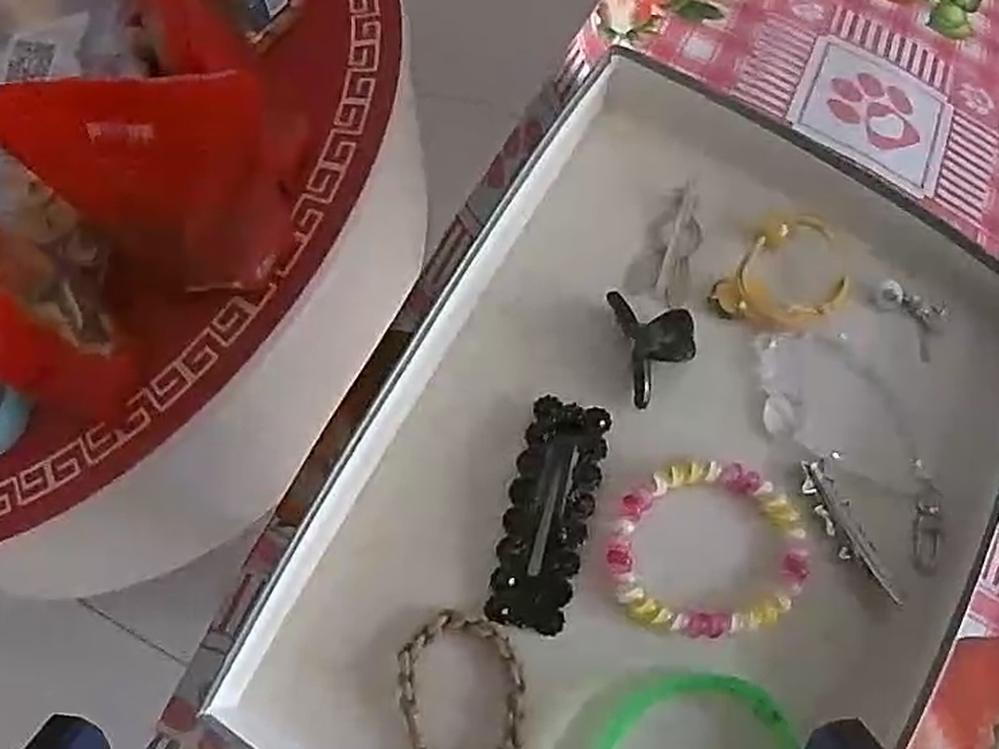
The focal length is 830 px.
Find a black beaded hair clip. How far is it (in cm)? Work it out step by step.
Position in the image: (563, 443)
Edge pixels: (520, 627), (575, 406)
Span in pixels = √((575 − 520)² + (627 − 406)²) = 228 px
True span ≈ 7.7 cm
Depth = focal length × true span ÷ span in pixels = 830 × 7.7 ÷ 228 = 28.0 cm
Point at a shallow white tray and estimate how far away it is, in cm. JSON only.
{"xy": [397, 540], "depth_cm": 28.3}
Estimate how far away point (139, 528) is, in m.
0.61
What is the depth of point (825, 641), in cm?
26.8
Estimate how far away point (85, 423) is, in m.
0.51
